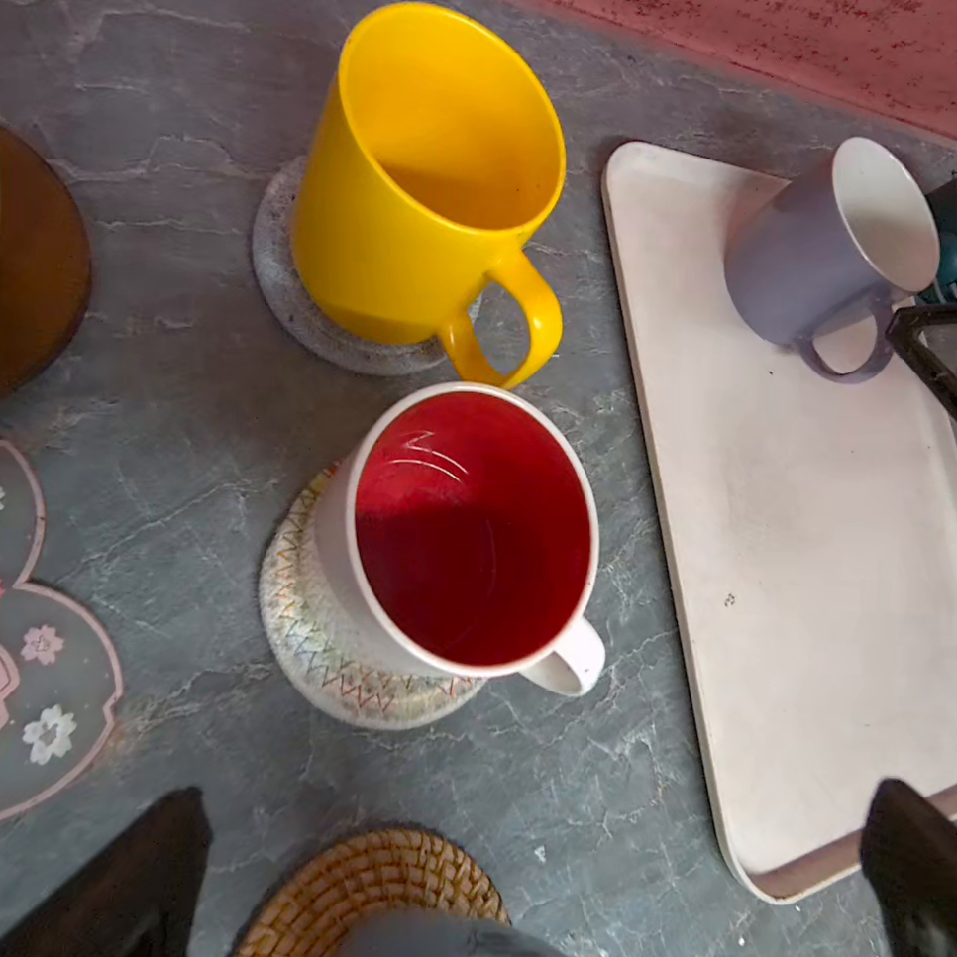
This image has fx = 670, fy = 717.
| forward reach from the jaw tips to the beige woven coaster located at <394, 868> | 0.09 metres |
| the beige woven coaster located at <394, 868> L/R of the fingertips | left |
